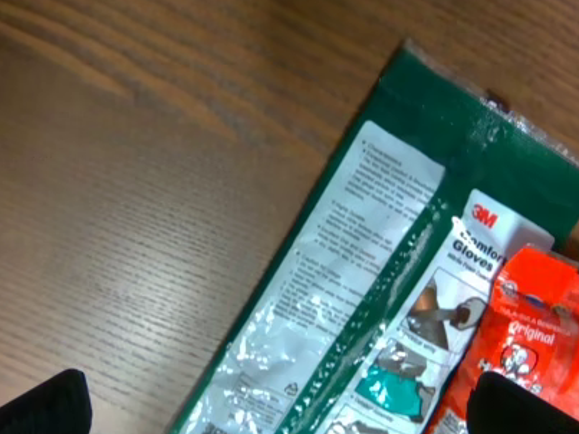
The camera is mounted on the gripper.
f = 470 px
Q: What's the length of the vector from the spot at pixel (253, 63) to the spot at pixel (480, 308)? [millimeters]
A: around 182 millimeters
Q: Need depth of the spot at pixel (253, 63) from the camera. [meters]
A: around 0.246 meters
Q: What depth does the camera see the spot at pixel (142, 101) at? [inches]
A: around 9.7 inches
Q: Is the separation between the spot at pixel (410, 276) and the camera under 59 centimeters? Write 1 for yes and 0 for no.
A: 1
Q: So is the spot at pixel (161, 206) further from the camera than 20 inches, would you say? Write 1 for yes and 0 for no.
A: 0
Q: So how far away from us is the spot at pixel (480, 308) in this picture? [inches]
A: around 10.3 inches
